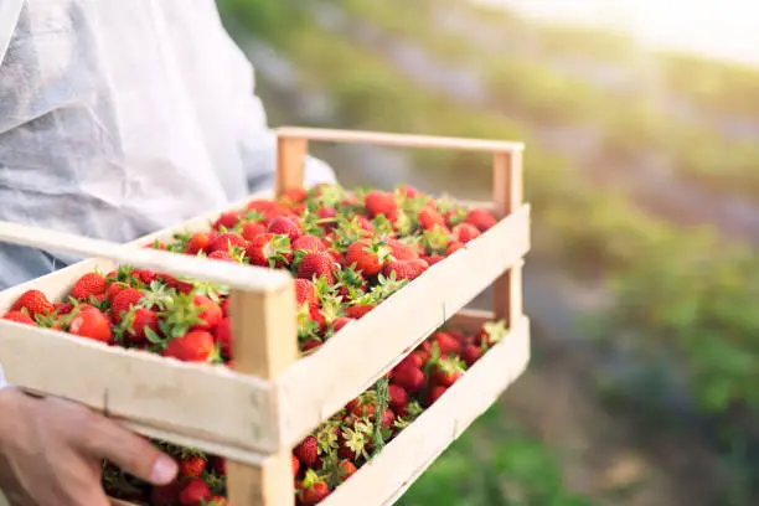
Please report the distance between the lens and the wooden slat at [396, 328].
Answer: 4.6 ft.
